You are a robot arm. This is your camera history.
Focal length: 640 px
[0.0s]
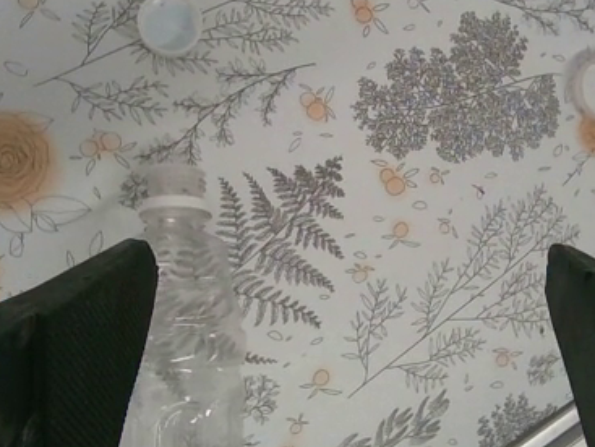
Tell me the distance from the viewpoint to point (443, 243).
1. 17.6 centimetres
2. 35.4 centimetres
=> 2.
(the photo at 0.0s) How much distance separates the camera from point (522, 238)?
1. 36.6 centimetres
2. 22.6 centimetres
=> 1.
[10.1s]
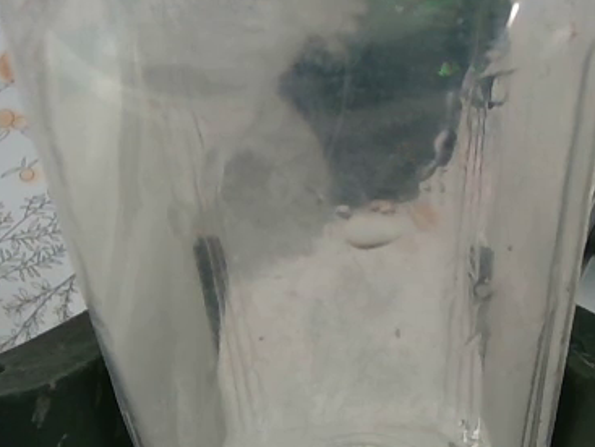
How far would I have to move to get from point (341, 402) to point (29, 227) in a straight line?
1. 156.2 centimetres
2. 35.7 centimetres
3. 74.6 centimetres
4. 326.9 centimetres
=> 2.
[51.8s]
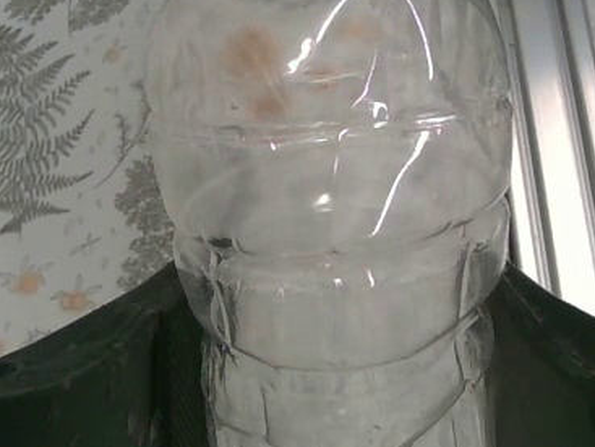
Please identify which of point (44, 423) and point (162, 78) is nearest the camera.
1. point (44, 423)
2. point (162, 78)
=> 1.
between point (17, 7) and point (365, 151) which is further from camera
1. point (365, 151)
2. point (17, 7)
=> 2.
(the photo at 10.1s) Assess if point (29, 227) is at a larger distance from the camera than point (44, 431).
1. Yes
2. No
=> 1.
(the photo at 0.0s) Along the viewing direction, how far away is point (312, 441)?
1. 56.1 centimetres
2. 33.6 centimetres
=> 2.
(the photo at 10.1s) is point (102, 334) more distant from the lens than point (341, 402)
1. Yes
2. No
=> 1.
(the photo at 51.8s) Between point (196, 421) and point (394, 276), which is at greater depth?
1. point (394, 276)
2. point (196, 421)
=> 2.
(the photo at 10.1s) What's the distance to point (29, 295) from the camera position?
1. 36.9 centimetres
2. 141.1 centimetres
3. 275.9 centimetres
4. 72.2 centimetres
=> 1.
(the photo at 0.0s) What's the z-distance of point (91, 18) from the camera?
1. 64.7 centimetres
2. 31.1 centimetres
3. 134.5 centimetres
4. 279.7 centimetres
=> 2.
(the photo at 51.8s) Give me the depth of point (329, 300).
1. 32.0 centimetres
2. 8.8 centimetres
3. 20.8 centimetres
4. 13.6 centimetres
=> 2.
